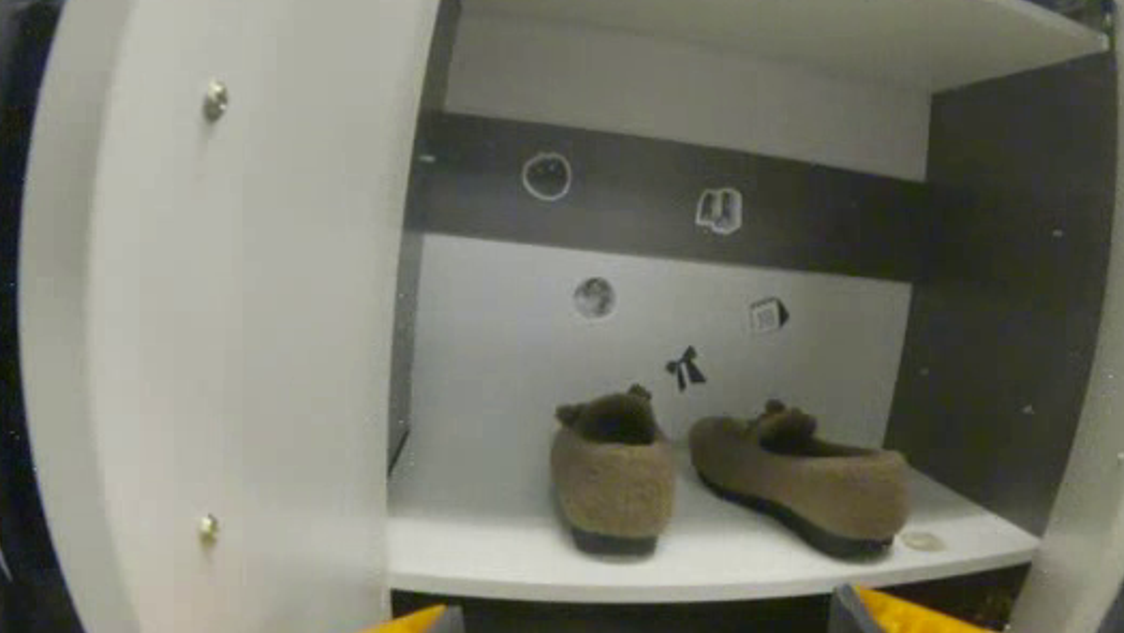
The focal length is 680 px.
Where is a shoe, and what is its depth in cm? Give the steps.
Position in the image: (614, 466)
Opposite edges: (553, 495), (675, 459)
Apparent span = sqrt((675 - 553)^2 + (495 - 459)^2) = 127 px
Physical span: about 8.9 cm
Depth = focal length * physical span / apparent span = 680 * 8.9 / 127 = 47.7 cm
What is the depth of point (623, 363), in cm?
67.5
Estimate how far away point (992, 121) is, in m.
0.583
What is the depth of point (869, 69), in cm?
64.4
